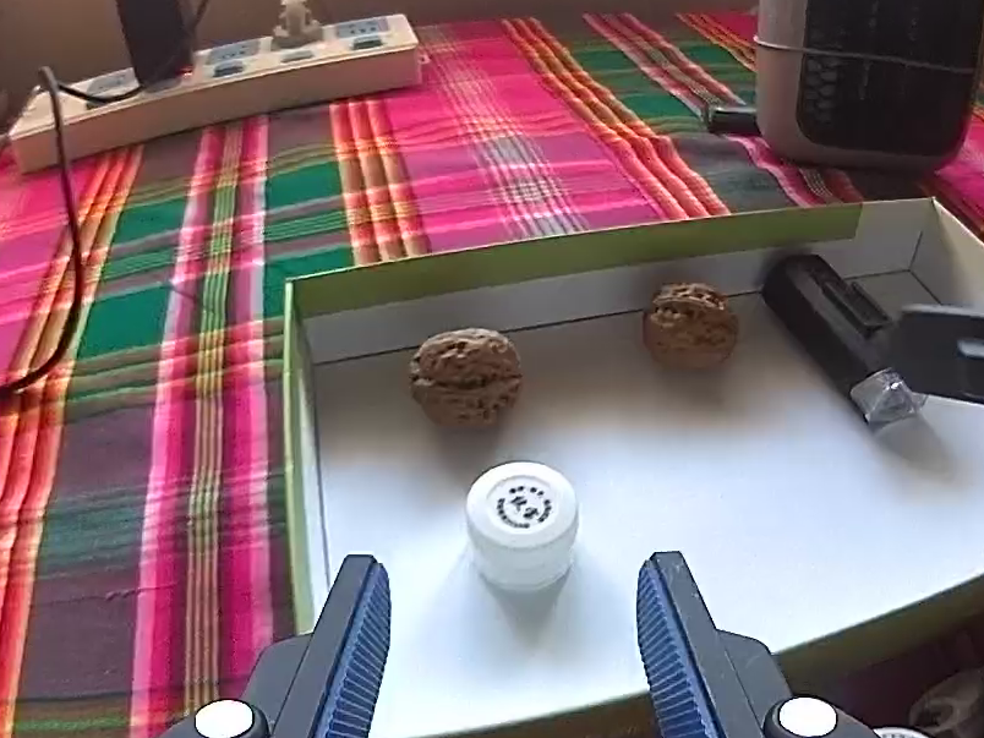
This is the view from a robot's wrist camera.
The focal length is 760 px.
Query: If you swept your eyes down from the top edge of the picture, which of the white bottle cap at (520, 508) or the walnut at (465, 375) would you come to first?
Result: the walnut
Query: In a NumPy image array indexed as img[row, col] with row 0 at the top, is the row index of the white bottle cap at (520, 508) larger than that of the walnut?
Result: yes
